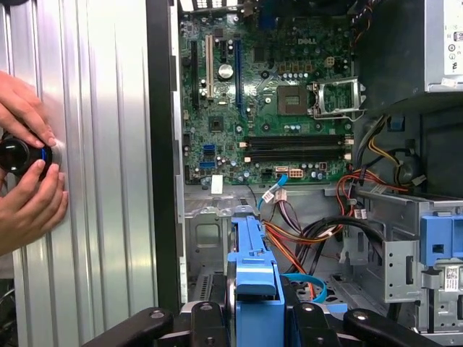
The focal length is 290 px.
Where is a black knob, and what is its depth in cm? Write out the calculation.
Pixel: (18, 155)
Edges: (18, 176), (28, 145)
Apparent size = √((28 - 18)² + (176 - 145)²) = 33 px
Actual size ≈ 4.6 cm
Depth = focal length × actual size / apparent size = 290 × 4.6 / 33 = 40.4 cm
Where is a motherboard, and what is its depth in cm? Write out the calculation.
Pixel: (251, 76)
Edges: (265, 25), (267, 182)
Apparent size = √((267 - 265)² + (182 - 25)²) = 157 px
Actual size ≈ 22.6 cm
Depth = focal length × actual size / apparent size = 290 × 22.6 / 157 = 41.7 cm
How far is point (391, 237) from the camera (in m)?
0.320
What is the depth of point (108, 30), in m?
0.421
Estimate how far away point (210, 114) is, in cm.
41.1
